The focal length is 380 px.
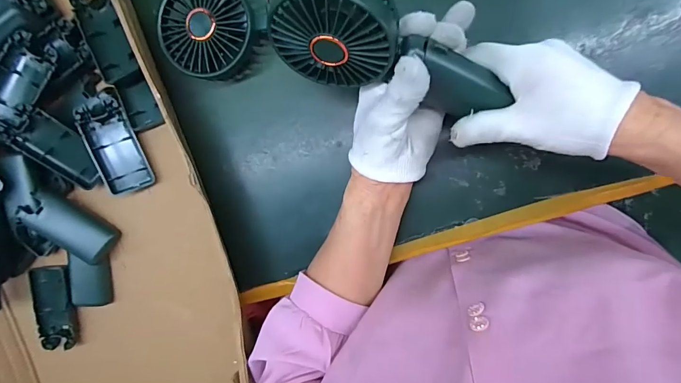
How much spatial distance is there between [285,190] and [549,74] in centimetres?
25.2

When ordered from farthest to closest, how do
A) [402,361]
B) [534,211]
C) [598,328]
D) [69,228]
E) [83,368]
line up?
1. [83,368]
2. [69,228]
3. [534,211]
4. [402,361]
5. [598,328]

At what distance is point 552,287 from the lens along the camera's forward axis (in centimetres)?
26.4

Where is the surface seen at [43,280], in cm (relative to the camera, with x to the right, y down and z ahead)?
(-33.3, 10.0, 42.5)

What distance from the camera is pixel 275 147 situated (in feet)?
1.261

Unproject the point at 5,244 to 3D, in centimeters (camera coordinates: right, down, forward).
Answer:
(-35.3, 5.6, 40.0)

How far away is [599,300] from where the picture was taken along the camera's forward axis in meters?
0.241

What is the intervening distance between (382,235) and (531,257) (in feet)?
0.407

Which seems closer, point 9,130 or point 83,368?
point 9,130

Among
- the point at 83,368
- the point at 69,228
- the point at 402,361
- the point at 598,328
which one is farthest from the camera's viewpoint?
the point at 83,368

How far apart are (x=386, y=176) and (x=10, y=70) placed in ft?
1.233

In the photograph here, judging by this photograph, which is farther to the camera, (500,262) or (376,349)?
(500,262)

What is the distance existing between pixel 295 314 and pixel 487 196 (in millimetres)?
210

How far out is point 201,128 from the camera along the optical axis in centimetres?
39.4

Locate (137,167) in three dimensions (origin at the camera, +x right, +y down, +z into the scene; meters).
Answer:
(-0.212, -0.025, 0.397)

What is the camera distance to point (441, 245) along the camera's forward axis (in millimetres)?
370

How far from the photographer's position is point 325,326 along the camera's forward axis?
0.324 meters

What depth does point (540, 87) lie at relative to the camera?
0.255 metres

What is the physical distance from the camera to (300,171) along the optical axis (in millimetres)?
383

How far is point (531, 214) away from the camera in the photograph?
1.146 ft

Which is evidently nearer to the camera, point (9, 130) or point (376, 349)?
point (376, 349)

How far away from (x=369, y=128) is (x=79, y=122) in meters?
0.292

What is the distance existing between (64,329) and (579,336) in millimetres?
510
